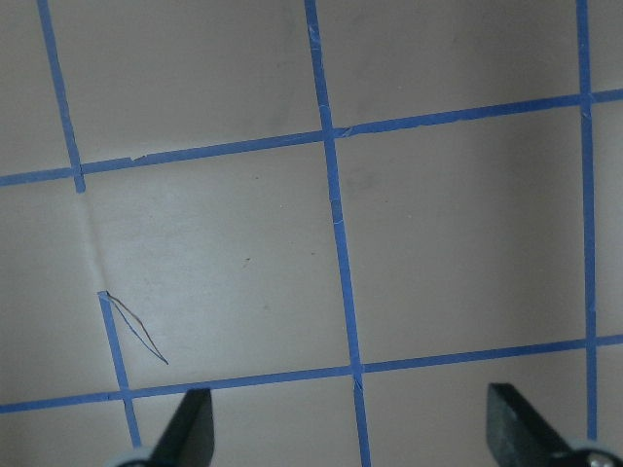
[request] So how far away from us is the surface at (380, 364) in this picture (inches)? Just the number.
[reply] 18.4
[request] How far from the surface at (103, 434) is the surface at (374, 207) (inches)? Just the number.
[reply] 14.9
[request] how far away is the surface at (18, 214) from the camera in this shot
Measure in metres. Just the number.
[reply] 0.449
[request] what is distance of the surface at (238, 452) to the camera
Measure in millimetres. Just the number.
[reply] 490
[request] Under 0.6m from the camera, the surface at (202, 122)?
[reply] yes
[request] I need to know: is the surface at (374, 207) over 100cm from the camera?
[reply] no
